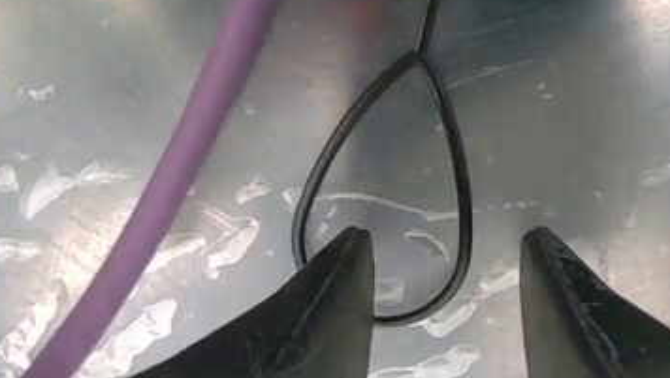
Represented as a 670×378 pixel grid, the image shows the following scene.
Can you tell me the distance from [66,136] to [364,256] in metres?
0.061

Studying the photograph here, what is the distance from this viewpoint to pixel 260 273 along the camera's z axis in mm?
164

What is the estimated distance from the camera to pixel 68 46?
152 mm

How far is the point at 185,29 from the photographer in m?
0.147

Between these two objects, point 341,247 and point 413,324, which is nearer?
point 341,247

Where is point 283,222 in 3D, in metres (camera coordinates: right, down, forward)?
(-0.009, 0.006, 0.159)

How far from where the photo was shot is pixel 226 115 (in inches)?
5.98

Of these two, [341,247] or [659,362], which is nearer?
[659,362]

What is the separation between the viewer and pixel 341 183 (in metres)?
0.153

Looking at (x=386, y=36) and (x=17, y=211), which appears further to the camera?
(x=17, y=211)

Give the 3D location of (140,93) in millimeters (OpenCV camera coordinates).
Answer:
(-35, -18, 153)

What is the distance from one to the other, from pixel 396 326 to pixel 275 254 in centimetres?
2.7

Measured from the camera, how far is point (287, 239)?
16.0 centimetres

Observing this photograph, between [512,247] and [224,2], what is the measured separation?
0.225 ft

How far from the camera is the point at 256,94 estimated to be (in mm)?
149

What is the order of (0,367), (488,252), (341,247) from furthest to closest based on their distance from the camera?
(0,367) > (488,252) > (341,247)

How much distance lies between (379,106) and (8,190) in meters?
0.075

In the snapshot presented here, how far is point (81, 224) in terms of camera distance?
0.548 feet

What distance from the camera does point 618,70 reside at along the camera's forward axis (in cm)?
13.5

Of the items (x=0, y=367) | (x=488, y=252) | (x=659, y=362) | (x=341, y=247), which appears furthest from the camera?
(x=0, y=367)

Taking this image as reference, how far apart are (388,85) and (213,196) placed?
0.133 ft

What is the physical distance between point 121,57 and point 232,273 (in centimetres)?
4.6

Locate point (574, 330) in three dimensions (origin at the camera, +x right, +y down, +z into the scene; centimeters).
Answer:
(2.8, 1.6, 9.3)
